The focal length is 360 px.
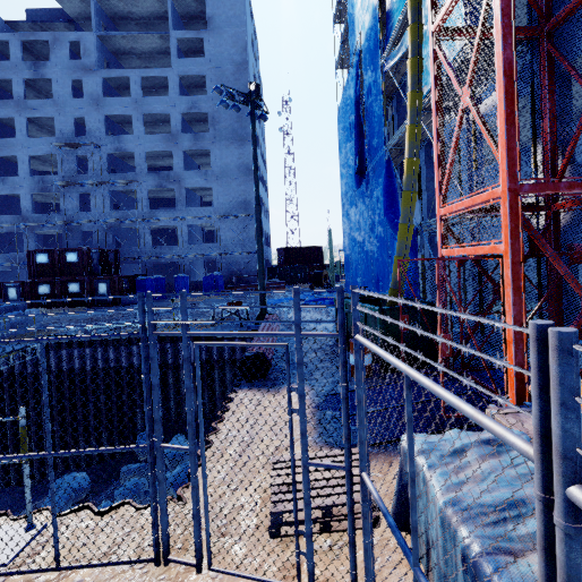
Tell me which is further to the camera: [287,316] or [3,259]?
[3,259]

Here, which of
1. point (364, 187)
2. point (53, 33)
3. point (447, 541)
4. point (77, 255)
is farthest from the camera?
point (53, 33)

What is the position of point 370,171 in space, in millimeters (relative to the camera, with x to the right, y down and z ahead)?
(4444, -6607, 19222)

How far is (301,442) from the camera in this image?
3.22m

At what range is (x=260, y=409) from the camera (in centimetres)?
776

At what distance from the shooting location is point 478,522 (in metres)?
2.68

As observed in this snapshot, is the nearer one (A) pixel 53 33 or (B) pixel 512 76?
(B) pixel 512 76

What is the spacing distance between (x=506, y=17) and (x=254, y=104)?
1353 cm

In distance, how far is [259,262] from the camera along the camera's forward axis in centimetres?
1716

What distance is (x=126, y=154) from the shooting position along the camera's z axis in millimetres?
41927

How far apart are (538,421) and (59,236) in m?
56.6

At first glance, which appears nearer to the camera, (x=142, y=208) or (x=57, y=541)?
(x=57, y=541)

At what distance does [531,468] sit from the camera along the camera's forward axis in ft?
10.8

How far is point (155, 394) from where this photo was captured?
374 centimetres

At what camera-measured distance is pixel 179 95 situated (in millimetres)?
38928

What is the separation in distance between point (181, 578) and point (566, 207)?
9034 mm

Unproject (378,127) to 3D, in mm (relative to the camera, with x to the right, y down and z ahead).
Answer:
(4309, -7981, 16842)

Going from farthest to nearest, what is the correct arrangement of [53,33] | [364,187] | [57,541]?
1. [53,33]
2. [364,187]
3. [57,541]

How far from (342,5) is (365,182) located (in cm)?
1879

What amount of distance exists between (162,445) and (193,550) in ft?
4.11

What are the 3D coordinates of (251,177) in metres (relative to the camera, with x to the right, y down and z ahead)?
(-4.11, -12.61, 39.49)

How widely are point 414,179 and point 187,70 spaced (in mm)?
37850

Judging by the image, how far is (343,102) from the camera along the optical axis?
89.0 feet
